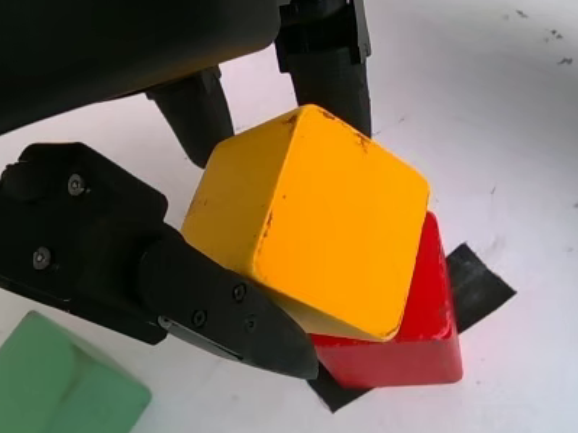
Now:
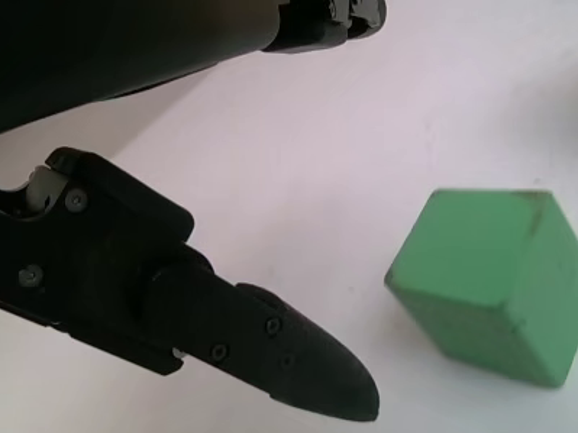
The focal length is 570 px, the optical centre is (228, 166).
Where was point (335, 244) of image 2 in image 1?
hidden
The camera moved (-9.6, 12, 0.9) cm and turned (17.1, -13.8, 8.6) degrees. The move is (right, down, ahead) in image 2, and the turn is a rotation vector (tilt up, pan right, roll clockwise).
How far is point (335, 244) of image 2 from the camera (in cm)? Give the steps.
Same point in image 1: hidden, so can't triangulate
Depth ≈ 32.0 cm
